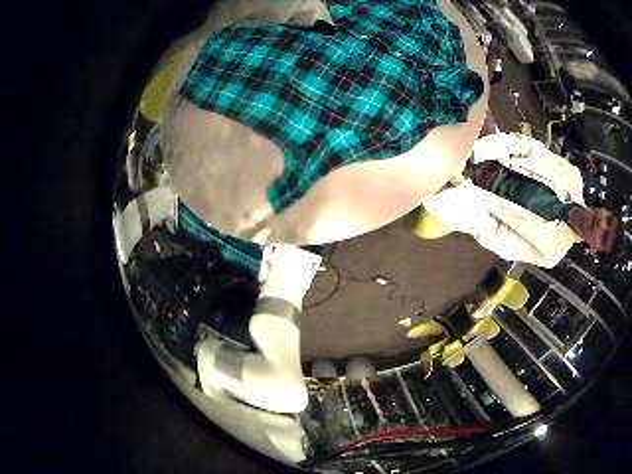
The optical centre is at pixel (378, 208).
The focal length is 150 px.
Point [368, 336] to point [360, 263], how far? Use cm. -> 142.8 cm
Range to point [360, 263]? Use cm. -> 123.8 cm
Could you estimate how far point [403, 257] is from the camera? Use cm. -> 135.3 cm
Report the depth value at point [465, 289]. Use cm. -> 194.5 cm
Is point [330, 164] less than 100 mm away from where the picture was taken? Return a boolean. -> false
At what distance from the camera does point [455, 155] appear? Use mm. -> 301 mm
